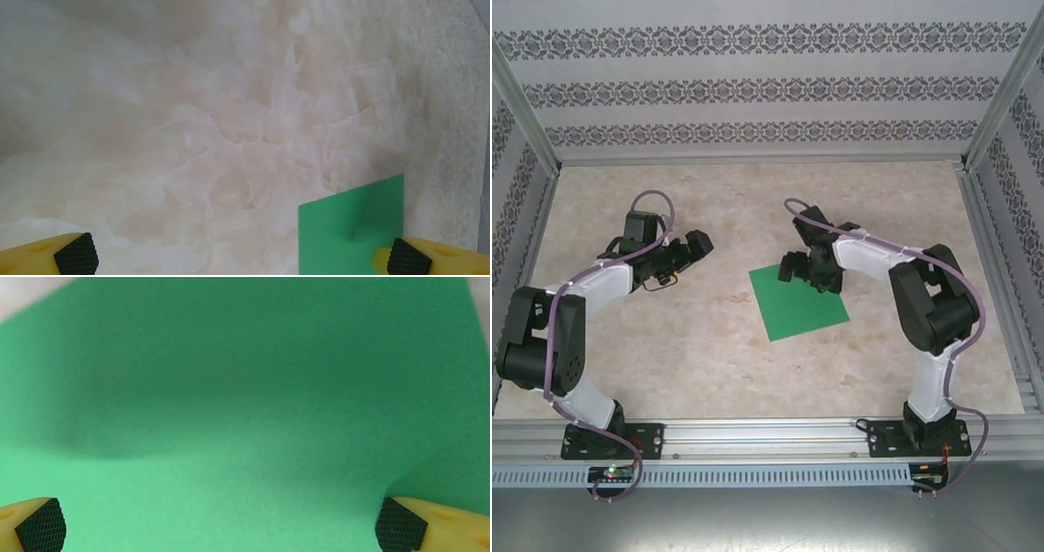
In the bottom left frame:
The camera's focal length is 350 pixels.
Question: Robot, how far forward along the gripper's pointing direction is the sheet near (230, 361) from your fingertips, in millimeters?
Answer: 15 millimeters.

